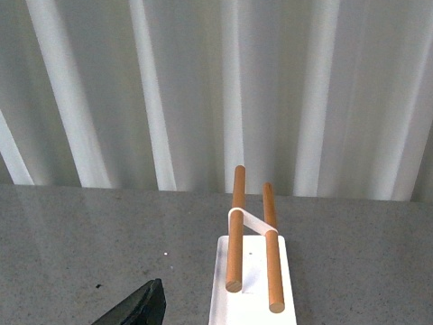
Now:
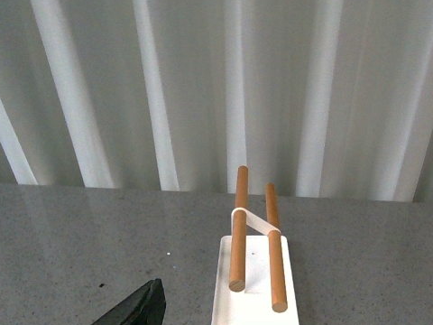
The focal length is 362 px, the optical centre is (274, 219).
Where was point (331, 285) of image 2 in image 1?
[329, 285]
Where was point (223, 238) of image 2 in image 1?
[220, 238]
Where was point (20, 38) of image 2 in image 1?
[15, 37]
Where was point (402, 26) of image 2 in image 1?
[400, 25]
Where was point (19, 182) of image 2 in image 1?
[15, 183]
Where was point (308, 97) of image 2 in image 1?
[305, 97]
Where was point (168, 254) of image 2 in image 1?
[165, 254]
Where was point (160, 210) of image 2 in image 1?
[157, 210]
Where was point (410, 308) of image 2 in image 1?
[408, 308]
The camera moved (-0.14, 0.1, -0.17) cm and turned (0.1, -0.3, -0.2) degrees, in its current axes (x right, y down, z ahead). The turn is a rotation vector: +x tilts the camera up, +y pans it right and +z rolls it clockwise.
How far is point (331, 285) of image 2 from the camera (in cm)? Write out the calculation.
Same point in image 1: (329, 285)
Lens distortion: small
With the camera's turn undone = (329, 285) rotated by (-0.1, 0.3, 0.2) degrees = (331, 286)
Disparity in y = 286 - 285 = 1 px, too small to triangulate
Depth ≈ 50.8 cm
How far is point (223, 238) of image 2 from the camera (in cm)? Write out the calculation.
Same point in image 1: (220, 238)
Lens distortion: small
With the camera's turn undone = (220, 238) rotated by (-0.1, 0.3, 0.2) degrees = (222, 238)
Disparity in x = 222 - 223 = -1 px, too small to triangulate
Depth ≈ 58.8 cm
